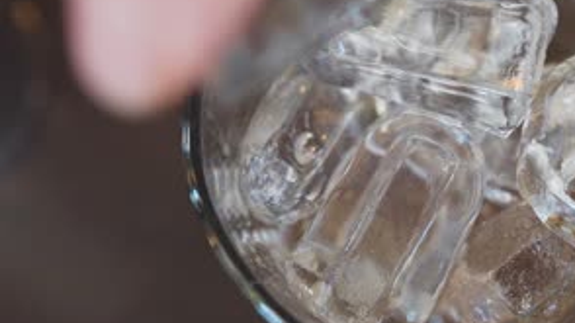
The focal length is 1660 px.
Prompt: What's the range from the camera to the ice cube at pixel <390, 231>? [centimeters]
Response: Approximately 24.7 cm

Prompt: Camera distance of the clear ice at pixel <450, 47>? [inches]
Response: Approximately 9.7 in

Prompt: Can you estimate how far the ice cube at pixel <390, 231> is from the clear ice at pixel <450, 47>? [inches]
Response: Approximately 1.1 in

